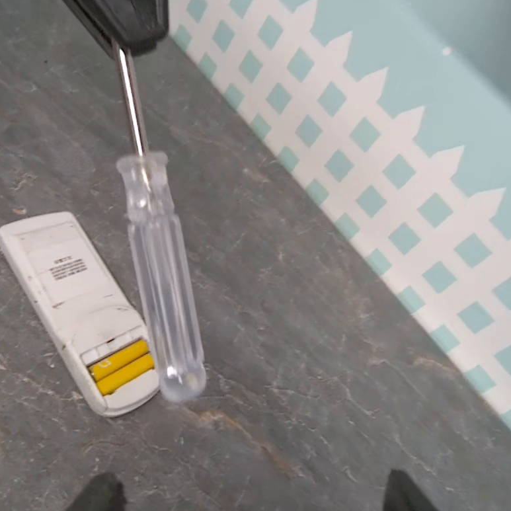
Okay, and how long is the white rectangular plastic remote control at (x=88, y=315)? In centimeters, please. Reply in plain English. The estimated length of the white rectangular plastic remote control at (x=88, y=315) is 14.7 cm.
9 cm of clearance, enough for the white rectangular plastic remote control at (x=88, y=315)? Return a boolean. true
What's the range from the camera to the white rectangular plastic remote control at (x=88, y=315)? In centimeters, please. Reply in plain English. From the lens, the white rectangular plastic remote control at (x=88, y=315) is about 29.7 cm away.
